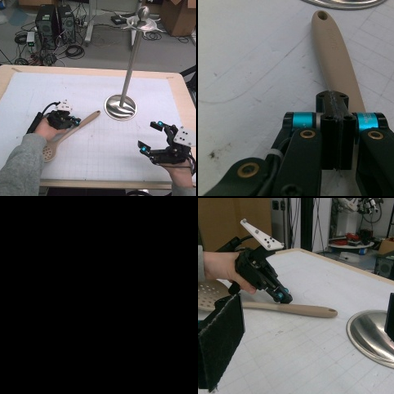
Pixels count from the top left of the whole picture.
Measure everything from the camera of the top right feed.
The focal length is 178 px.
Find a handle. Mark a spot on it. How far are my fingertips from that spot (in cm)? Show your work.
Where the fingertips would meet: pixel (328, 109), depth ≈ 11.4 cm
Handle: pixel (332, 45), depth ≈ 12.4 cm
Forward = object depth - fingertip depth = 12.4 - 11.4 = 1.0 cm
Right of the fingertips ≈ 0.4 cm
Down from the fingertips ≈ -4.4 cm
Straight-line distance = √(forward² + right² + down²) = √(1.0² + 0.4² + (-4.4)²) = 4.5 cm
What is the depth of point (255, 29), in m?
0.158
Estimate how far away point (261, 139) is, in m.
0.109
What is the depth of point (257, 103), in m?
0.121
